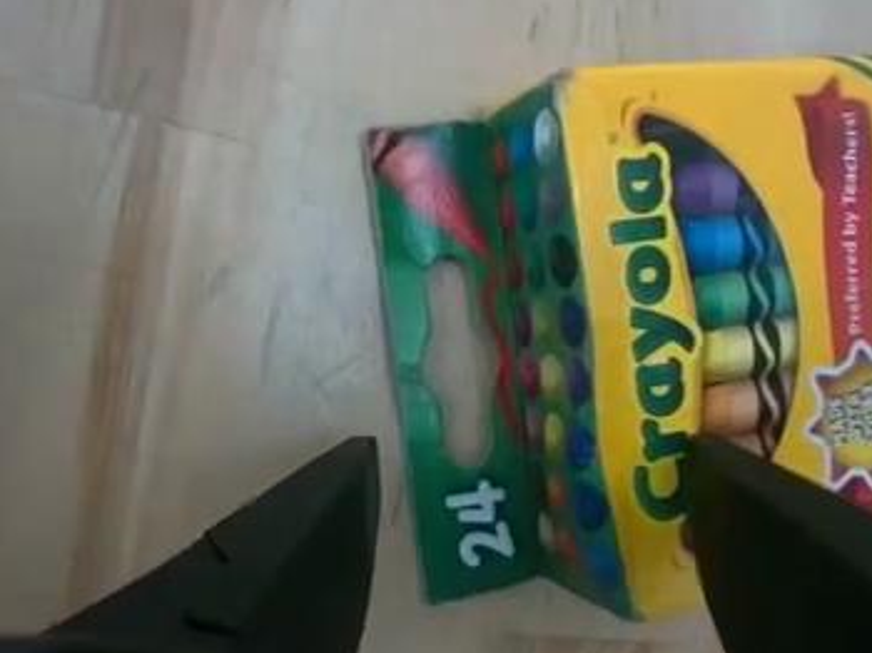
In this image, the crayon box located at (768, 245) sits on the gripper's right.
